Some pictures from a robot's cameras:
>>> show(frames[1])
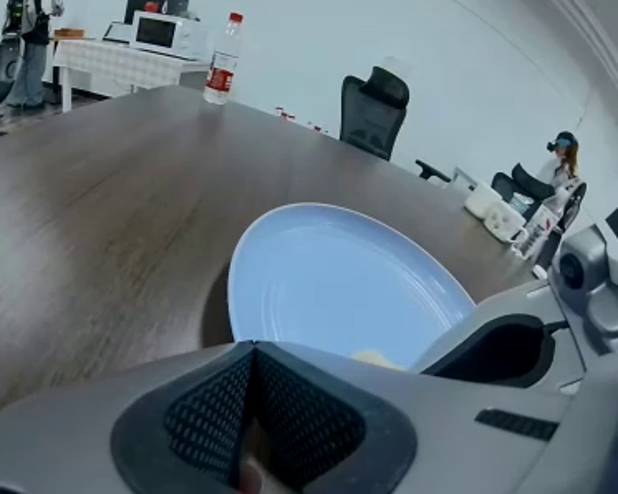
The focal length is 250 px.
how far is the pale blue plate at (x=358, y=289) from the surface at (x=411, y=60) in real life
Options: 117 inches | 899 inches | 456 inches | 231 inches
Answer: 117 inches
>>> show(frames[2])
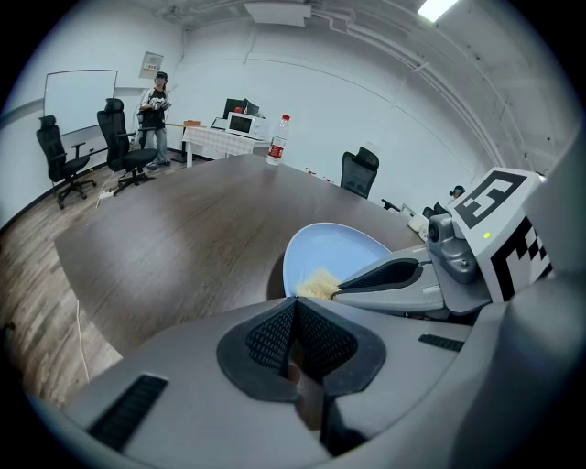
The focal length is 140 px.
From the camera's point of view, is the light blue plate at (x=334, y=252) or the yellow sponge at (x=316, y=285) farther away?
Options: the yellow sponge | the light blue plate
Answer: the light blue plate
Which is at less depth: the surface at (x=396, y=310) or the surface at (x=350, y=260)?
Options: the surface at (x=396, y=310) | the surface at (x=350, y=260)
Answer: the surface at (x=396, y=310)
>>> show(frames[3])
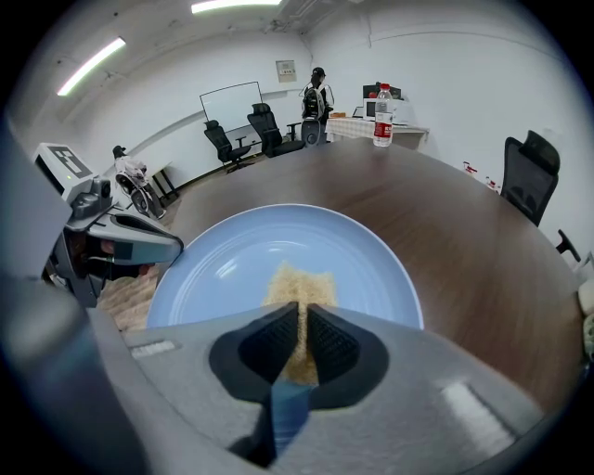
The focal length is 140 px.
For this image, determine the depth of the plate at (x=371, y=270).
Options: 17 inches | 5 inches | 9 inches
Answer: 5 inches
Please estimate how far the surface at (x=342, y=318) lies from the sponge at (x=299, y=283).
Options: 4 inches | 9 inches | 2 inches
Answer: 2 inches
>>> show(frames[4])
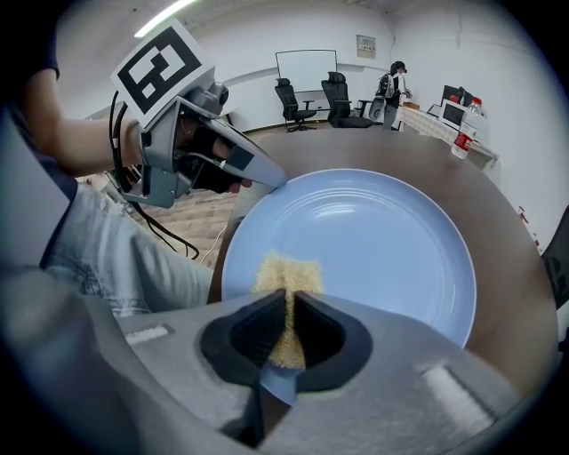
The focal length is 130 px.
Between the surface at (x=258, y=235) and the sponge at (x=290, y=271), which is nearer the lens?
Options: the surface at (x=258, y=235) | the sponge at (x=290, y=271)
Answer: the sponge at (x=290, y=271)
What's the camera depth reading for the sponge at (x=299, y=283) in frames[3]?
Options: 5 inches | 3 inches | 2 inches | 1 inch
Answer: 5 inches
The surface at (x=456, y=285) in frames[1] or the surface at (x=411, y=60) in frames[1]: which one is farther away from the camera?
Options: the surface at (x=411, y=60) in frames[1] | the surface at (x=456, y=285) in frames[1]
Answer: the surface at (x=411, y=60) in frames[1]
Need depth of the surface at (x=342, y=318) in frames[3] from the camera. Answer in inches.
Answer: 3 inches
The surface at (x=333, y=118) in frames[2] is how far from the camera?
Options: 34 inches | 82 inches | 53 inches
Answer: 82 inches
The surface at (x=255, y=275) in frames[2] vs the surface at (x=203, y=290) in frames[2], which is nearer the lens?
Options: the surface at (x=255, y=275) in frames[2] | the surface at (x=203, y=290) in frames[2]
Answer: the surface at (x=203, y=290) in frames[2]
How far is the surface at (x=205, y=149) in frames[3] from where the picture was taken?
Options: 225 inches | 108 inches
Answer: 108 inches
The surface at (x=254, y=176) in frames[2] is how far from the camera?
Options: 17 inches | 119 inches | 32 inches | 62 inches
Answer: 17 inches
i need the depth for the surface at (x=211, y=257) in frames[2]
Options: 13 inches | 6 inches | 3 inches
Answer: 6 inches
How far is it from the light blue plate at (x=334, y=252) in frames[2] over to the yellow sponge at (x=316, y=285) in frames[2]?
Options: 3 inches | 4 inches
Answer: 4 inches
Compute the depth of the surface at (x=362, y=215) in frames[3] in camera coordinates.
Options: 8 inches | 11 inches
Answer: 8 inches
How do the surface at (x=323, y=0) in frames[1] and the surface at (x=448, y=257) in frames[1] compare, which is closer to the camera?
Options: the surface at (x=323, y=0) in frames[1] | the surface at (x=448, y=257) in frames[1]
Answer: the surface at (x=448, y=257) in frames[1]
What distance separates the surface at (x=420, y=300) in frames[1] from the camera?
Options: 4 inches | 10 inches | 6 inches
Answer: 10 inches
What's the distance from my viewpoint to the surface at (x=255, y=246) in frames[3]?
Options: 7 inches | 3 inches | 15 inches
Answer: 7 inches
